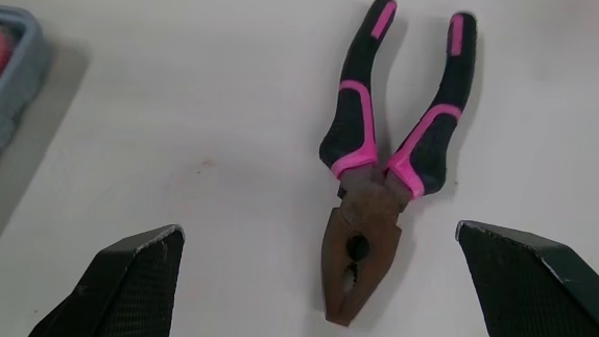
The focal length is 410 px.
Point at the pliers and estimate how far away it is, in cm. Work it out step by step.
Position in the image: (361, 237)
Edges: (320, 145), (445, 180)
Span in pixels = sqrt((445 - 320)^2 + (180 - 145)^2) = 130 px
True span: about 5.1 cm
Depth = focal length * true span / span in pixels = 410 * 5.1 / 130 = 16.1 cm
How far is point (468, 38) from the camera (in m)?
0.186
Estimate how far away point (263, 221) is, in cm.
16.7
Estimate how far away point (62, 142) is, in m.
0.186
